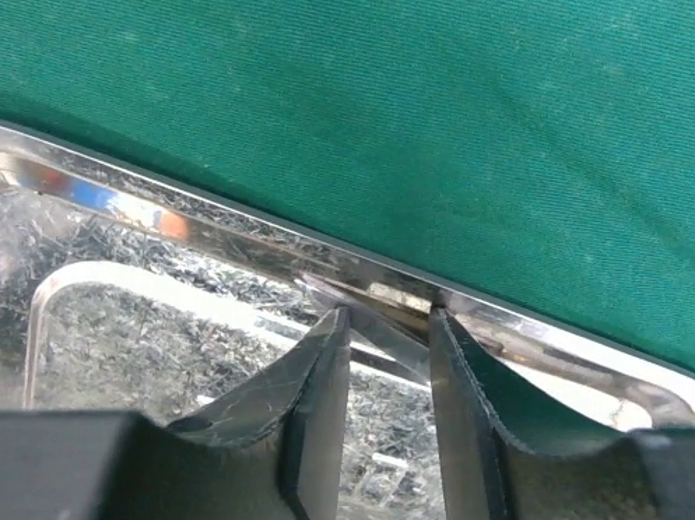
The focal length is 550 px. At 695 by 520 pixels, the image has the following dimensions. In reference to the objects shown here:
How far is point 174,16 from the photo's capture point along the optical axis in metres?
0.12

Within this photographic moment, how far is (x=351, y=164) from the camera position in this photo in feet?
0.42

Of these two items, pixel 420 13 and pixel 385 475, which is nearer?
pixel 420 13

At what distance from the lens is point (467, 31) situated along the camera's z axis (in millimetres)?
111

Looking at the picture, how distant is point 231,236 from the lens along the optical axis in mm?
143

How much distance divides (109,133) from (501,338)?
11.1 centimetres

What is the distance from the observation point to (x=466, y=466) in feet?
0.25

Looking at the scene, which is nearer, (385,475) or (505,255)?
(505,255)

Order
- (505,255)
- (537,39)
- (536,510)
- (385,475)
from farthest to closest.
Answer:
(385,475) > (505,255) > (537,39) > (536,510)

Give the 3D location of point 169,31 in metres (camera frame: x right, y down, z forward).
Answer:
(-0.038, -0.049, 0.121)

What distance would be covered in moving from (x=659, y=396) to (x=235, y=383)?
122 millimetres

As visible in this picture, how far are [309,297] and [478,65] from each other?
72mm

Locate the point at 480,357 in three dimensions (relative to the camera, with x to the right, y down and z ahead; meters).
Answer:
(0.026, 0.019, 0.104)

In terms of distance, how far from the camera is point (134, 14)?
12.0cm

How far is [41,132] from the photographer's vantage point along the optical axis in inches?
5.36

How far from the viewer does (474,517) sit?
6.9cm

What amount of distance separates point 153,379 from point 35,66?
0.09m

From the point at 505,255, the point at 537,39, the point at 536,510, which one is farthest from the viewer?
the point at 505,255

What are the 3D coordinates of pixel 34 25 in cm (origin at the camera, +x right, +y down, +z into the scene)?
(-6.8, -5.1, 12.5)

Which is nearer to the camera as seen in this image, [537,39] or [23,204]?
[537,39]

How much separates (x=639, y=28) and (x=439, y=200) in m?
0.06

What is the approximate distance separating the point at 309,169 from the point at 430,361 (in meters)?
0.06

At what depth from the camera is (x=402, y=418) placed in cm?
16.5
